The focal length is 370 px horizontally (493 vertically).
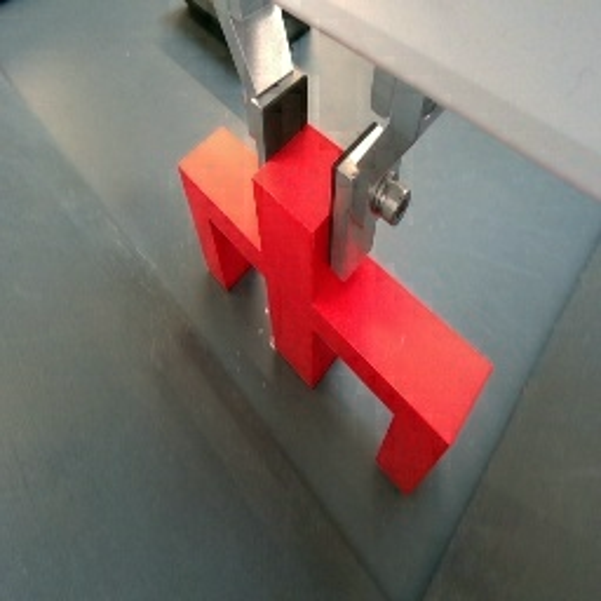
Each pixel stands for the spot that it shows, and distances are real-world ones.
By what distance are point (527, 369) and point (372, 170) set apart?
0.157 metres

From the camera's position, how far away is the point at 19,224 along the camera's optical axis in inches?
7.75

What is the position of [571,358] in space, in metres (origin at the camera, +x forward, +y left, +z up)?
(0.190, -0.146, -0.023)

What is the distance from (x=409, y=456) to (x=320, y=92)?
0.242 m

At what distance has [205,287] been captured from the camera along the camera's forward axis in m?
0.238

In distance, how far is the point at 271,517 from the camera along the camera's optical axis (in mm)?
153

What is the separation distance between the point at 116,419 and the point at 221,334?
0.278 feet

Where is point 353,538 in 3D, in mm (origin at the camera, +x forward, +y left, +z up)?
(177, -29, -87)

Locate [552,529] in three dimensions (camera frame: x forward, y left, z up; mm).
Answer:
(145, -104, -69)

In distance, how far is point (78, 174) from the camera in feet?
0.914

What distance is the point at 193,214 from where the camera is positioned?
0.215 m

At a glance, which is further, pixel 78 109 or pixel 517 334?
pixel 78 109

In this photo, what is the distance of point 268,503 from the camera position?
157 mm

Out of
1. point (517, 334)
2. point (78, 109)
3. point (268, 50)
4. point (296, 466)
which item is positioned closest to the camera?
point (268, 50)

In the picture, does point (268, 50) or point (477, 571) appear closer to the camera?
point (268, 50)

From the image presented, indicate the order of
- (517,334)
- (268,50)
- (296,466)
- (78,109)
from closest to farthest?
(268,50)
(296,466)
(517,334)
(78,109)

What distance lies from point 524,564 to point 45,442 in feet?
0.600

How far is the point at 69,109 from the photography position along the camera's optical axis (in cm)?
31.5

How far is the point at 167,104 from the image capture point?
31.4cm

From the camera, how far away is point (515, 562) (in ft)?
0.478

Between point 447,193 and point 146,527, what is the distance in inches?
9.57

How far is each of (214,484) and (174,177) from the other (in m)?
0.190

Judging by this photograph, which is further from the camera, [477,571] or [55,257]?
[55,257]
